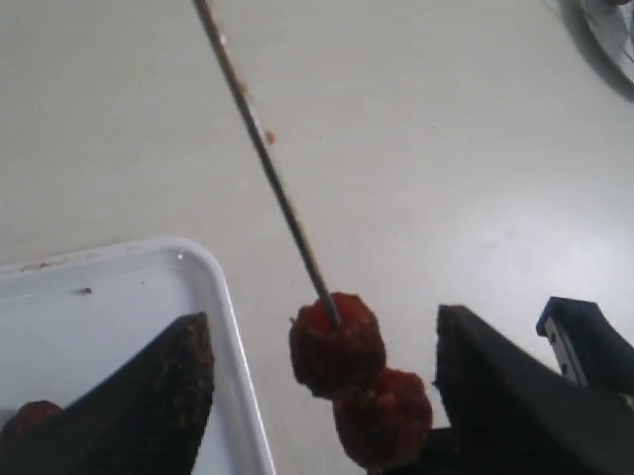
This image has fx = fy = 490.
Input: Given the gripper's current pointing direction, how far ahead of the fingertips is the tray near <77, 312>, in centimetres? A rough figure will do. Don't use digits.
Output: twelve centimetres
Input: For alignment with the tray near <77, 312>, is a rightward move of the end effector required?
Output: no
